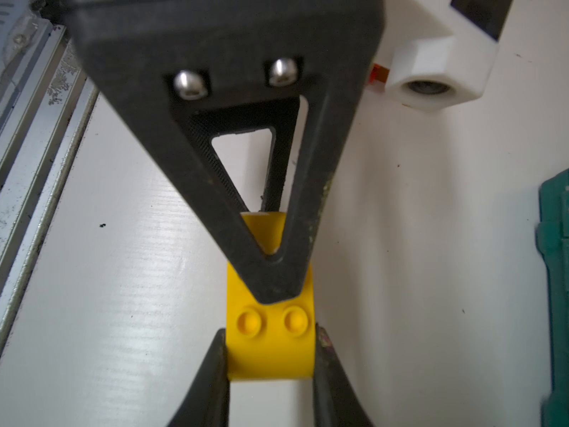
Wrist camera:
Relative to pixel (148, 50), pixel (345, 261) is further back by 148 millimetres.
Relative to pixel (326, 57), pixel (378, 248) is further back by 147 millimetres.
Relative to pixel (310, 223), pixel (49, 136) is further back by 120 millimetres.
The straight-line distance between pixel (49, 136) and pixel (326, 57) is 253 millimetres.
In this image, the depth of pixel (32, 33) is roughly 213 millimetres.
